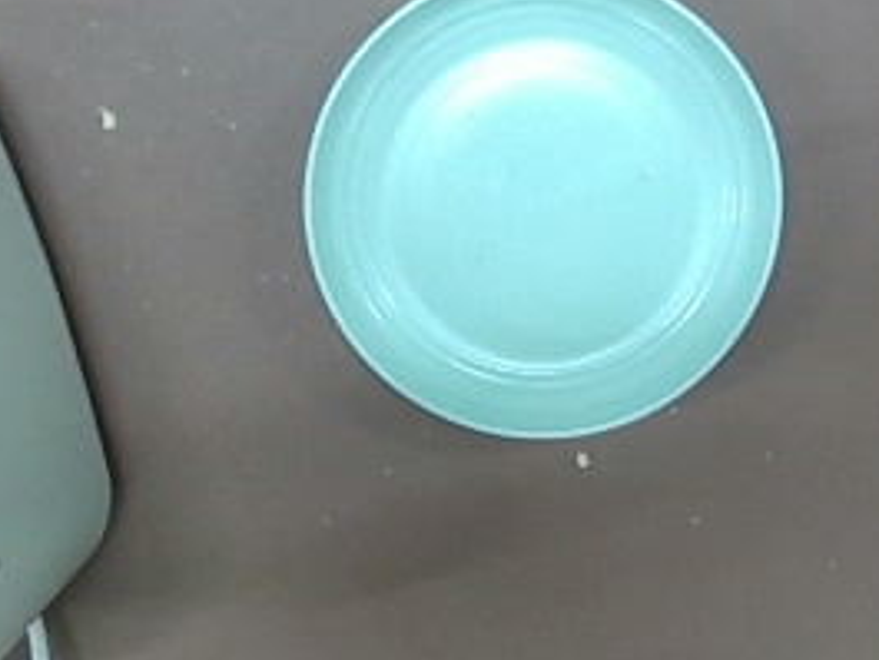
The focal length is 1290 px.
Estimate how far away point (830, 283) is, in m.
0.566
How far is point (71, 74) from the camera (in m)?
0.549
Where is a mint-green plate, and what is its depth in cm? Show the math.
Pixel: (542, 203)
Opposite edges: (306, 200), (781, 200)
Size in pixels = 781 - 306 = 475 px
True size ≈ 19.8 cm
Depth = focal length · true size / size in pixels = 1290 · 19.8 / 475 = 53.8 cm
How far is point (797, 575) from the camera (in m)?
0.583
